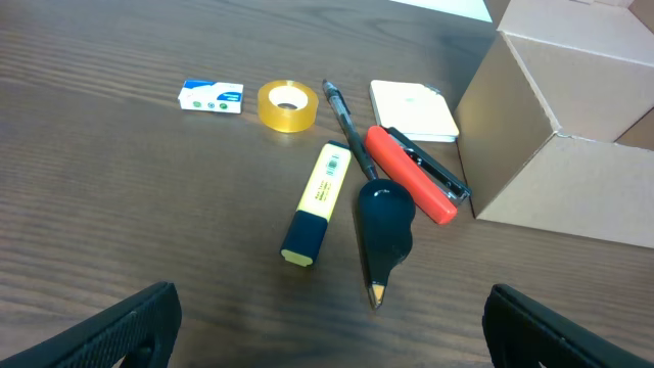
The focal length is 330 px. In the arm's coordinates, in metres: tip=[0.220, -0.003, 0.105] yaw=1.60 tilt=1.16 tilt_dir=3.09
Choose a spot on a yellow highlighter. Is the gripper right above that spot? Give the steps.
Yellow highlighter: pixel (300, 246)
Going straight down, the gripper lands: below the image
Error right in the image ≈ 0.000 m
Error up in the image ≈ 0.072 m
Image right, in the arm's axes = (cos(yaw), sin(yaw)) = (cos(1.60), sin(1.60)) = (-0.029, 1.000)
Image up, in the arm's axes = (-sin(yaw), cos(yaw)) = (-1.000, -0.029)
Move = error right · image right + error up · image up = 0.000 · (-0.029, 1.000) + 0.072 · (-1.000, -0.029) = (-0.072, -0.002) m
Goal = tip + move = (0.220, -0.003) + (-0.072, -0.002) = (0.148, -0.005) m
Distance to move = √((-0.072)² + (-0.002)²) = 0.072 m
Lined up (within 0.02 m)? 0.072 ≥ 0.02, so no
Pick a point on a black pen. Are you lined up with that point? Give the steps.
Black pen: pixel (334, 97)
Going straight down, the gripper lands: below the image
Error right in the image ≈ 0.024 m
Error up in the image ≈ 0.245 m
Image right, in the arm's axes = (cos(yaw), sin(yaw)) = (cos(1.60), sin(1.60)) = (-0.029, 1.000)
Image up, in the arm's axes = (-sin(yaw), cos(yaw)) = (-1.000, -0.029)
Move = error right · image right + error up · image up = 0.024 · (-0.029, 1.000) + 0.245 · (-1.000, -0.029) = (-0.246, 0.017) m
Goal = tip + move = (0.220, -0.003) + (-0.246, 0.017) = (-0.026, 0.014) m
Distance to move = √((-0.246)² + 0.017²) = 0.247 m
Lined up (within 0.02 m)? 0.247 ≥ 0.02, so no
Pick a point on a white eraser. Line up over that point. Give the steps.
White eraser: pixel (205, 95)
Going straight down, the gripper lands: below the image
Error right in the image ≈ -0.093 m
Error up in the image ≈ 0.213 m
Image right, in the arm's axes = (cos(yaw), sin(yaw)) = (cos(1.60), sin(1.60)) = (-0.029, 1.000)
Image up, in the arm's axes = (-sin(yaw), cos(yaw)) = (-1.000, -0.029)
Move = error right · image right + error up · image up = -0.093 · (-0.029, 1.000) + 0.213 · (-1.000, -0.029) = (-0.210, -0.099) m
Goal = tip + move = (0.220, -0.003) + (-0.210, -0.099) = (0.010, -0.102) m
Distance to move = √((-0.210)² + (-0.099)²) = 0.232 m
Lined up before moving (within 0.02 m)? 0.232 ≥ 0.02, so no
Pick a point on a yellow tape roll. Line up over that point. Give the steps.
Yellow tape roll: pixel (287, 98)
Going straight down, the gripper lands: below the image
Error right in the image ≈ -0.021 m
Error up in the image ≈ 0.226 m
Image right, in the arm's axes = (cos(yaw), sin(yaw)) = (cos(1.60), sin(1.60)) = (-0.029, 1.000)
Image up, in the arm's axes = (-sin(yaw), cos(yaw)) = (-1.000, -0.029)
Move = error right · image right + error up · image up = -0.021 · (-0.029, 1.000) + 0.226 · (-1.000, -0.029) = (-0.225, -0.028) m
Goal = tip + move = (0.220, -0.003) + (-0.225, -0.028) = (-0.005, -0.031) m
Distance to move = √((-0.225)² + (-0.028)²) = 0.227 m
Lined up before moving (within 0.02 m)? 0.227 ≥ 0.02, so no
